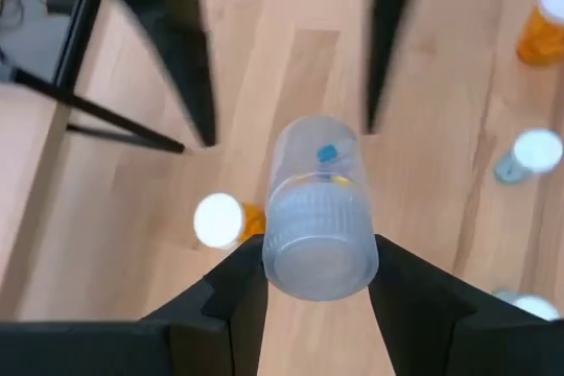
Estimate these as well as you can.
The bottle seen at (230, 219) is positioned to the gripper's left.
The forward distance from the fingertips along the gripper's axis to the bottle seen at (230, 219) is 14.9 centimetres.
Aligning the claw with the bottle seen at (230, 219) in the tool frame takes 5.4 centimetres left and 5.8 centimetres down.
